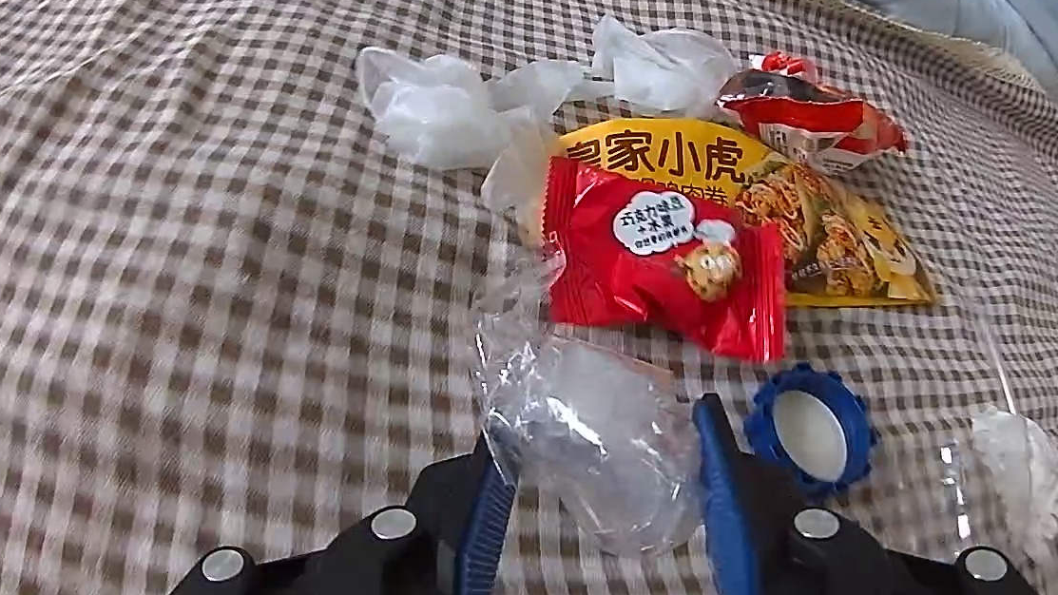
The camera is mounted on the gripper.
**Question:** Please tell me how long the red snack wrapper located at (x=654, y=254) is. Use a full sentence.
**Answer:** In real life, the red snack wrapper located at (x=654, y=254) is about 8.6 centimeters long.

**Question:** Which is the far one, the red snack wrapper located at (x=654, y=254) or the yellow food packet located at (x=844, y=250)? Use a full sentence.
**Answer:** Seen from the camera, of the red snack wrapper located at (x=654, y=254) and the yellow food packet located at (x=844, y=250) the further one is the yellow food packet.

**Question:** So how far is the yellow food packet located at (x=844, y=250) from the red snack wrapper located at (x=654, y=254)? Use a full sentence.
**Answer:** The vector from the yellow food packet located at (x=844, y=250) to the red snack wrapper located at (x=654, y=254) has a length of 11.4 centimeters.

